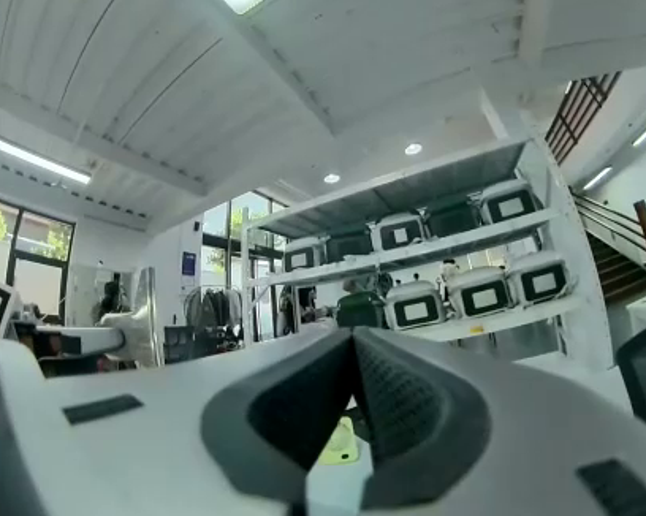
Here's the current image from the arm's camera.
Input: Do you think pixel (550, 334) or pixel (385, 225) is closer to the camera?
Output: pixel (385, 225)
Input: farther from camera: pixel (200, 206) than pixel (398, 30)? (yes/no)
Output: yes
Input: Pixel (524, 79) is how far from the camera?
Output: 1.19 meters
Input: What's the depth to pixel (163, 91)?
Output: 1.47 meters
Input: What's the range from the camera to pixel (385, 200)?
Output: 1.54 meters
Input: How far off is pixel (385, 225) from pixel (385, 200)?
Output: 0.28 meters
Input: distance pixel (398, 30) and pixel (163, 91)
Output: 1.90 meters
